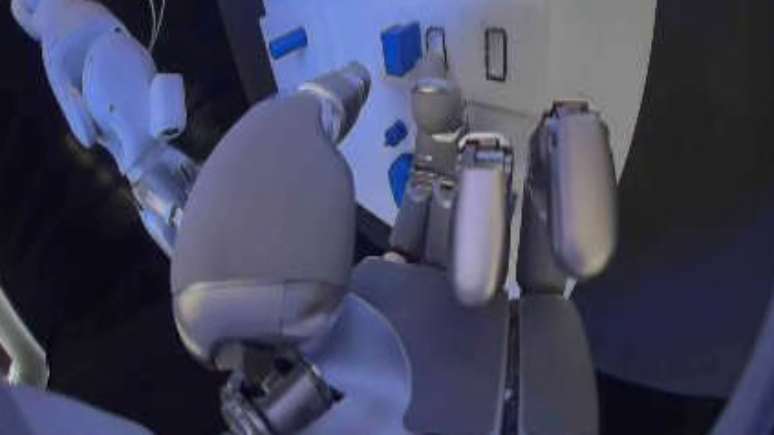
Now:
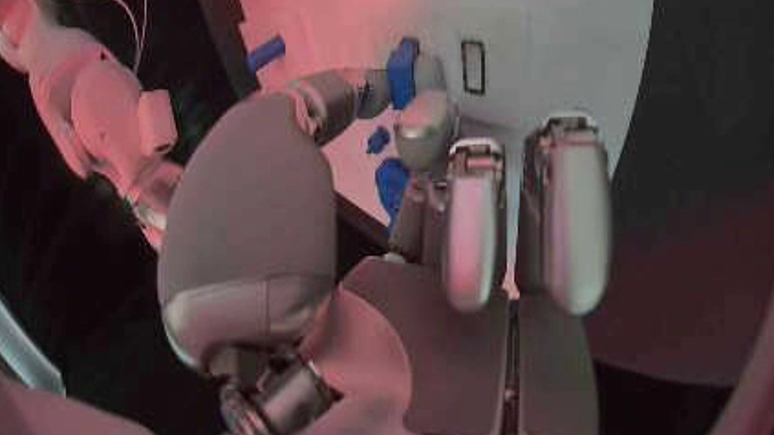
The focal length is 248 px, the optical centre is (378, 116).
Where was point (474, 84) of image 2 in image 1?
[497, 72]
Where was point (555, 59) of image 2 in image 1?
[570, 49]
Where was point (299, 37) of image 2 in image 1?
[322, 29]
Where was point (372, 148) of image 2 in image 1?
[389, 141]
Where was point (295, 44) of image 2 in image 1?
[317, 36]
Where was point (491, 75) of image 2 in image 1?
[511, 64]
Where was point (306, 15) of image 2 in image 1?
[331, 8]
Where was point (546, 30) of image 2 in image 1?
[562, 22]
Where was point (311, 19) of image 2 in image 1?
[336, 11]
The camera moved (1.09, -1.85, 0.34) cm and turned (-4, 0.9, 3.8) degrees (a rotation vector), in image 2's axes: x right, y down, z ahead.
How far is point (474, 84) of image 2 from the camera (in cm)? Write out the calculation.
In image 1: (497, 72)
Lens distortion: too large to triangulate
Depth ≈ 12.2 cm
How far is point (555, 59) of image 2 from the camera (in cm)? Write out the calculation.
In image 1: (570, 49)
Lens distortion: too large to triangulate
Depth ≈ 9.4 cm
